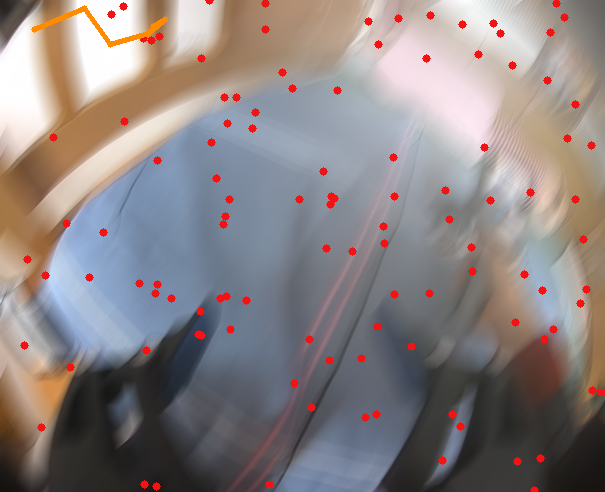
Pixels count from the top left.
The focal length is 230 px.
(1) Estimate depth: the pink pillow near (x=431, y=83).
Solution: ~0.507 m
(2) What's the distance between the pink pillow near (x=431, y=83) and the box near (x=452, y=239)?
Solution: ~0.589 m
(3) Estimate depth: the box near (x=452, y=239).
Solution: ~0.280 m
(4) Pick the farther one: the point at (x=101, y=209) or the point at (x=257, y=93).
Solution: the point at (x=257, y=93)
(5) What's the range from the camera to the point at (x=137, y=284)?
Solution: ~0.177 m
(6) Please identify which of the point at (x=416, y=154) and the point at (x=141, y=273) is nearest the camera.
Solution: the point at (x=141, y=273)
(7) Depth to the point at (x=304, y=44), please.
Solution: ~0.445 m
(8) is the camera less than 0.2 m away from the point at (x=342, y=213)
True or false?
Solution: false
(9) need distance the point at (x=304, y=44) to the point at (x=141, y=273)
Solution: ~0.637 m
